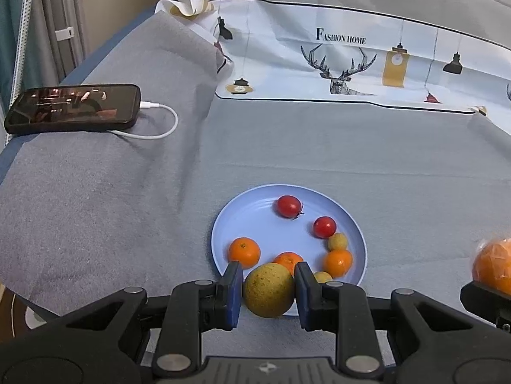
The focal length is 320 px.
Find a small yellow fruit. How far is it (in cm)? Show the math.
Pixel: (268, 285)
Edges: (268, 263), (268, 317)
Apparent span = 317 - 263 = 54 px
True span ~ 2.3 cm
Distance from the camera = focal length * true span / apparent span = 320 * 2.3 / 54 = 13.6 cm
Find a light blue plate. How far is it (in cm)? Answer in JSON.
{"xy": [249, 215], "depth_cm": 44.4}
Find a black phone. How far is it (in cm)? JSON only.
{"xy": [105, 105], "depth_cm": 31.9}
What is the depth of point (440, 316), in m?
0.078
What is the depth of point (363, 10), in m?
0.656
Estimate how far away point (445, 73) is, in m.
0.734
